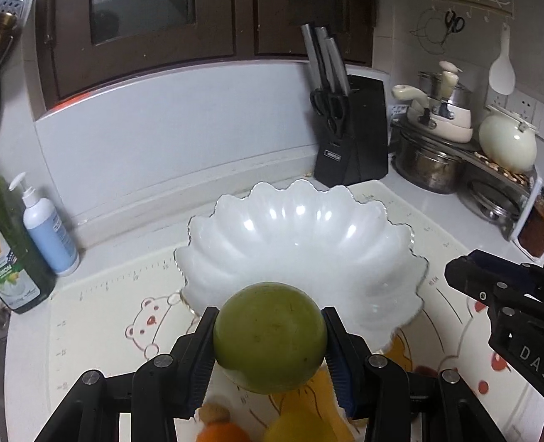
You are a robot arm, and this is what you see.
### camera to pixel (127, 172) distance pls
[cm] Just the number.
38.0

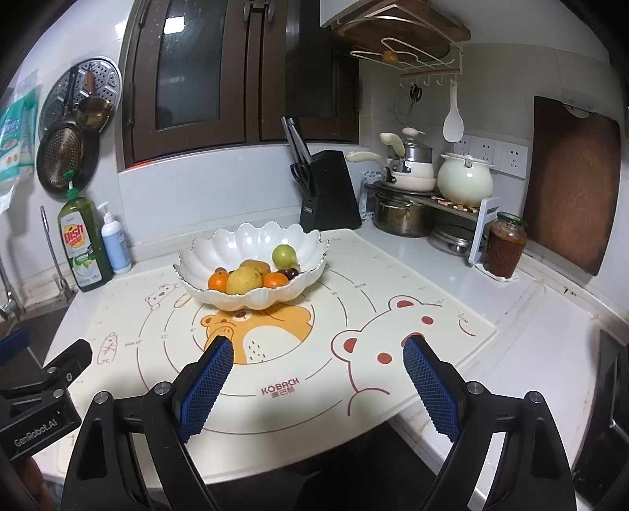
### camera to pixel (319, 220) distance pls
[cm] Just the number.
64.0

